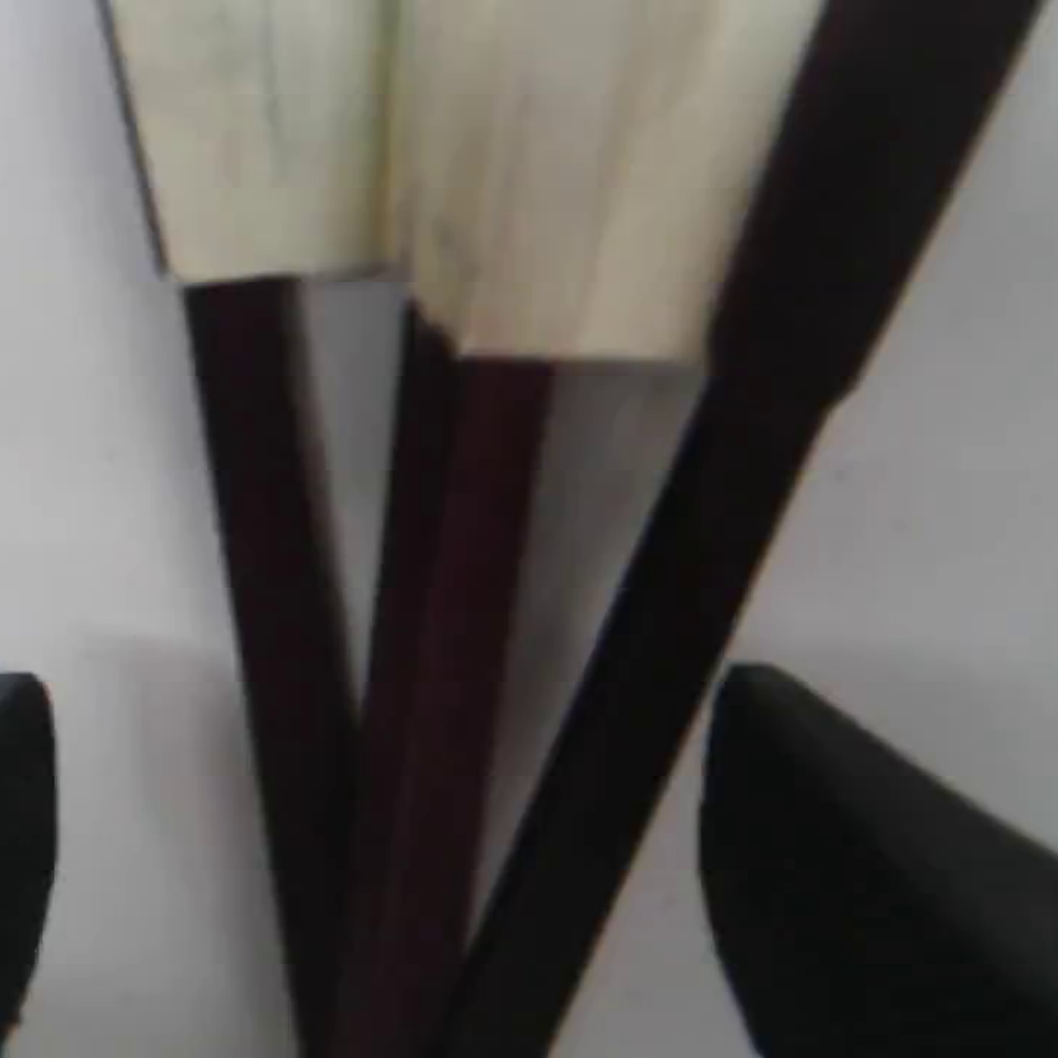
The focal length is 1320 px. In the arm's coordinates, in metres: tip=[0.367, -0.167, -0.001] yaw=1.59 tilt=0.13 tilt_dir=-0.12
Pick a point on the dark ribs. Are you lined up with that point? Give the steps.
Dark ribs: at (447, 616)
Spot straight below the gripper: (375, 772)
Gap right in the picture: about 0.006 m
Gap up in the picture: about 0.019 m
Picture right, in the arm's axes = (cos(yaw), sin(yaw)) = (cos(1.59), sin(1.59)) = (-0.019, 1.000)
Picture up, in the arm's axes = (-sin(yaw), cos(yaw)) = (-1.000, -0.019)
Move = gap right * picture right + gap up * picture up = 0.006 * (-0.019, 1.000) + 0.019 * (-1.000, -0.019) = (-0.019, 0.006) m
Goal = tip + move = (0.367, -0.167) + (-0.019, 0.006) = (0.348, -0.161) m
Length of the move = sqrt((-0.019)^2 + 0.006^2) = 0.01992 m
Lined up (within 0.02 m)? 0.01992 < 0.02, so yes
